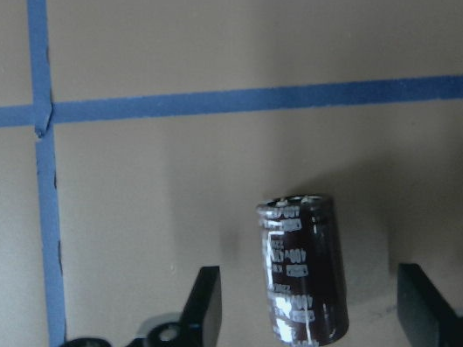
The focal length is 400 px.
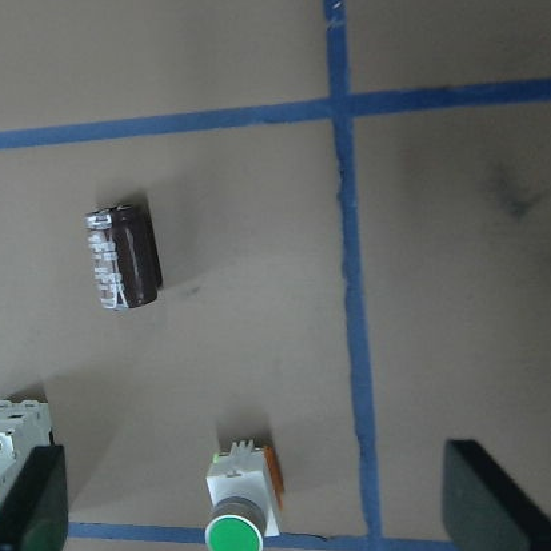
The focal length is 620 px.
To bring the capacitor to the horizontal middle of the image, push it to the right.
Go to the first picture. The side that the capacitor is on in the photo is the right.
